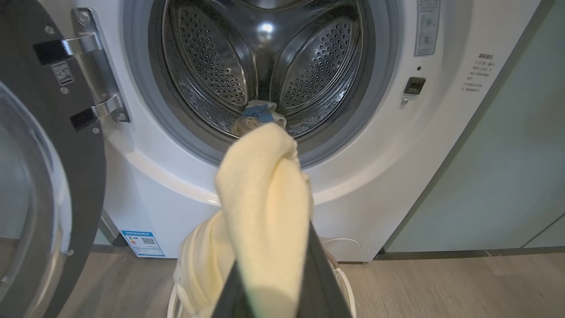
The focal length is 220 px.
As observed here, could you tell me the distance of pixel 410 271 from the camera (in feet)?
1.892

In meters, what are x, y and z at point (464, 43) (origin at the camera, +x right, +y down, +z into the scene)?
(0.211, -0.129, 0.234)

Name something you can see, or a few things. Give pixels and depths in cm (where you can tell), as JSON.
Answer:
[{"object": "drum", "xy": [309, 66]}, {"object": "pale yellow garment", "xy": [260, 190]}, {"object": "door", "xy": [84, 185], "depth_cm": 25.8}]

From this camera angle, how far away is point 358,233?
18.74 inches

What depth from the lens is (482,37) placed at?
0.227 m

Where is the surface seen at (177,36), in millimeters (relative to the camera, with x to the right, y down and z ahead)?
(-147, -170, 299)

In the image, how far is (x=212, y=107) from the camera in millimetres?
392

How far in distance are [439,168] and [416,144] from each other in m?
0.082

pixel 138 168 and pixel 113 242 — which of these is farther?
pixel 113 242

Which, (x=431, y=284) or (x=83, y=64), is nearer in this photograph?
(x=83, y=64)

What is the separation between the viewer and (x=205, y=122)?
1.328 ft

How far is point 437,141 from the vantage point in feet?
1.045

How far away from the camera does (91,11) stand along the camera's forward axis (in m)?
0.220

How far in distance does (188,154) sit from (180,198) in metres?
0.094

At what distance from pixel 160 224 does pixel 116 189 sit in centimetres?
11.5

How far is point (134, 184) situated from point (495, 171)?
63.7 cm

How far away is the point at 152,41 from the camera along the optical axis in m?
0.255

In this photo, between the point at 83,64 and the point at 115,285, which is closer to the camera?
the point at 83,64
